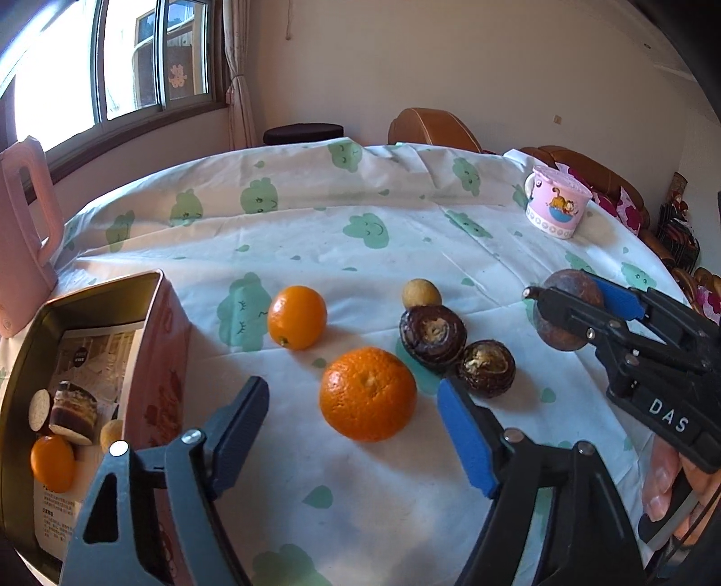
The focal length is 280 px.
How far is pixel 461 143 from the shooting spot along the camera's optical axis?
103.6cm

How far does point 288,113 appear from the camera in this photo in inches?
74.23

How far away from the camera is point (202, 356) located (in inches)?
6.14

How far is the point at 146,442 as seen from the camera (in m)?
0.084

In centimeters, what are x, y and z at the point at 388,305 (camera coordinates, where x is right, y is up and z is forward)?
(2.6, 0.2, 19.5)

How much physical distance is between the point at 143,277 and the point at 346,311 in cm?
14.4

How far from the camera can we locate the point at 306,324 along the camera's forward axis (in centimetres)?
15.3

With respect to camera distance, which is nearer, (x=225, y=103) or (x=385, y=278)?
(x=385, y=278)

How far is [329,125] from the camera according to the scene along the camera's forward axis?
176.6 cm

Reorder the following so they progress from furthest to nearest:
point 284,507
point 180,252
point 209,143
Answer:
1. point 209,143
2. point 180,252
3. point 284,507

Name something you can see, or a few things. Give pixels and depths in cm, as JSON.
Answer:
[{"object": "pink tin box", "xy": [157, 342], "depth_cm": 11.9}, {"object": "big bumpy orange", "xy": [367, 393], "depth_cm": 11.1}, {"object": "pink cup", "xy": [556, 206], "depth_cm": 28.3}, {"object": "small tan ball-shaped fruit", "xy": [421, 292], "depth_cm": 17.6}, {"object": "smaller smooth orange", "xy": [297, 317], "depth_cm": 15.1}]

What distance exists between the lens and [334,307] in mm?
192

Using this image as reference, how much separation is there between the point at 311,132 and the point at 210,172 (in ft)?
5.520

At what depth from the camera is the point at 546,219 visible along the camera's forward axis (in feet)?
1.011

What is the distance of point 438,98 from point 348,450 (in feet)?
8.344

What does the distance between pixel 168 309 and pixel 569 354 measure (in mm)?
282

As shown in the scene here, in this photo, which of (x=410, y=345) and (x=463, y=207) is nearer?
(x=410, y=345)

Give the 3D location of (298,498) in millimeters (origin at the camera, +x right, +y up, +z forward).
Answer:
(-25, -88, 103)
